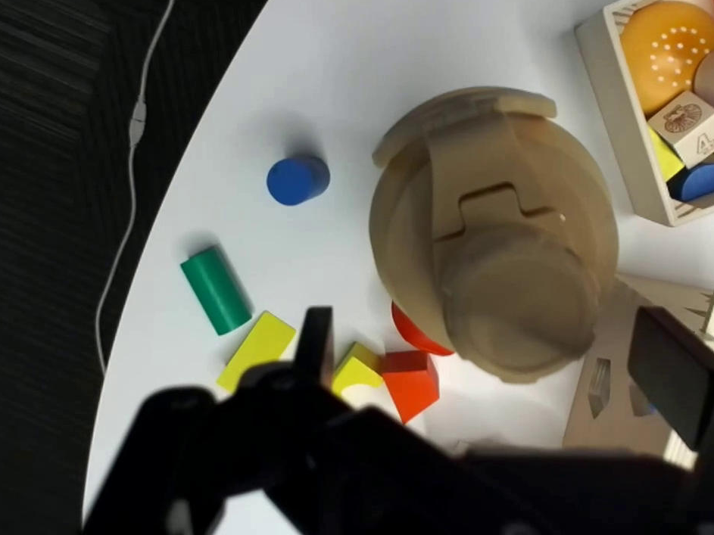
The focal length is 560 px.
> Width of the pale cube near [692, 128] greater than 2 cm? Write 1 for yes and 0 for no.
1
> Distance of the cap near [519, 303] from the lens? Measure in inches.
5.6 in.
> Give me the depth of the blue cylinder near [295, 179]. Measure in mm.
345 mm.
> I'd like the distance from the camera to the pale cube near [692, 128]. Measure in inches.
13.3 in.
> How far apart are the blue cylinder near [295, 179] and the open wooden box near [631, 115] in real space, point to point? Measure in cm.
20.5 cm.
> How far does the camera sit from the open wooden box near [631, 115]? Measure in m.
0.329 m.
